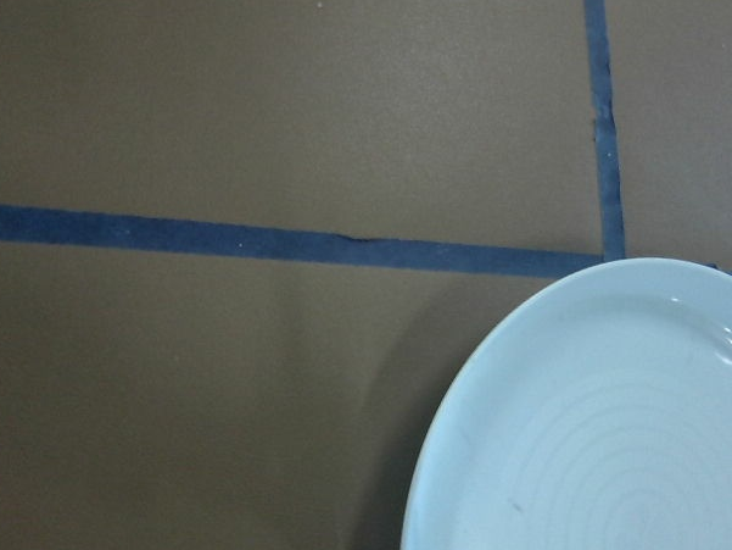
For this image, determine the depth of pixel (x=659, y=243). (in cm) 21.1cm
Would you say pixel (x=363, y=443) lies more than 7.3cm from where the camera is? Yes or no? yes
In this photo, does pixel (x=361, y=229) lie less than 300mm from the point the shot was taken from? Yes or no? yes
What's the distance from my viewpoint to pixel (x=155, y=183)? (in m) 0.165m
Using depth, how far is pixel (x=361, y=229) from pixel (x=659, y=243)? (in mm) 116mm
